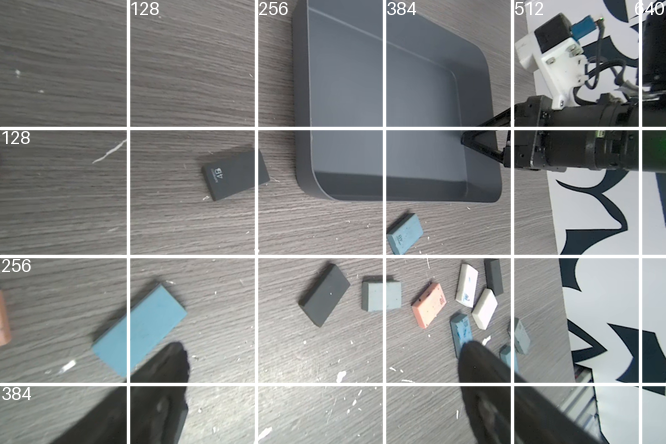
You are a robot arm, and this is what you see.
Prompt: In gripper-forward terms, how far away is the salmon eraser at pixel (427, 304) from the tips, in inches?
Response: 6.6 in.

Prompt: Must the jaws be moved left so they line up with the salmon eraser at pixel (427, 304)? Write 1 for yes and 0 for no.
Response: 0

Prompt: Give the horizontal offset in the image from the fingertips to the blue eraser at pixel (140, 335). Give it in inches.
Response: 4.2 in to the left.

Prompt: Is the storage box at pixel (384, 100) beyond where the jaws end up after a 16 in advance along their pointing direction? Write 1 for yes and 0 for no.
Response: 0

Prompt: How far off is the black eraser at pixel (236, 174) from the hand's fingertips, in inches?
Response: 5.8 in.

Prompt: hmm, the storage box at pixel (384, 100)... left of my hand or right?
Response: Right.

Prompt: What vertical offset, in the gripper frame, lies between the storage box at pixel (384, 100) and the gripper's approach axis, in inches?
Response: 1.5 in up.

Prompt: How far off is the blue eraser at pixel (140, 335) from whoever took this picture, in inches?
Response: 6.7 in.

